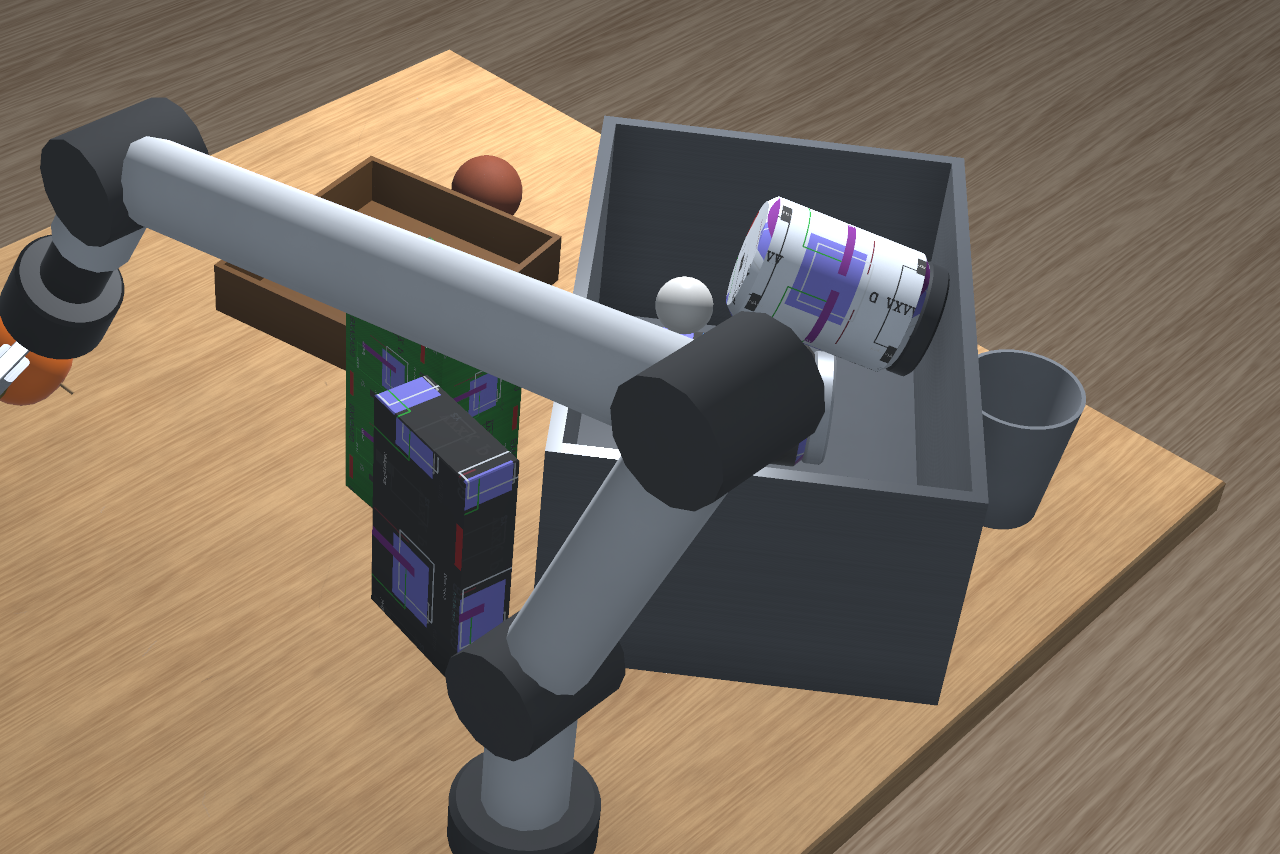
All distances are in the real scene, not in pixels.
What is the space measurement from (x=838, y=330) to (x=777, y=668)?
0.246 m

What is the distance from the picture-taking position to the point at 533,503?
1486 millimetres

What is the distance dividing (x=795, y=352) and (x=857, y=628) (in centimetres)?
40.3

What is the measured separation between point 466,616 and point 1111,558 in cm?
46.8

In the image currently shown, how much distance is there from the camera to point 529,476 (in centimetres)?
150.8

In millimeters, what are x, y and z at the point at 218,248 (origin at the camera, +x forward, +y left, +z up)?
(1179, 229, 97)

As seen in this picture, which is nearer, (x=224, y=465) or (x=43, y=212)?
(x=224, y=465)

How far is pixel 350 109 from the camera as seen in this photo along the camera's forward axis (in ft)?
6.097

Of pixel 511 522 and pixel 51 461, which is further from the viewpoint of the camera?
pixel 51 461

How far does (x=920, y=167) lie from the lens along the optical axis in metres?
1.557

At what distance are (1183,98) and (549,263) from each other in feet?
6.453

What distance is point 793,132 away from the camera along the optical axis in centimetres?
318.5

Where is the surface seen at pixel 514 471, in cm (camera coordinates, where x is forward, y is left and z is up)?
(126.2, 7.3, -2.6)

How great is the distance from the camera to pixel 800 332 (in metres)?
1.478

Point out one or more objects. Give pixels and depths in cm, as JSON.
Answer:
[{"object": "box", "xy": [440, 520], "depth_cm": 128.1}]

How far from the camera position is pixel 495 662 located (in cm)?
113.4

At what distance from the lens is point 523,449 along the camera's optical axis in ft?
5.019

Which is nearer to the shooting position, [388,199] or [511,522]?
[511,522]
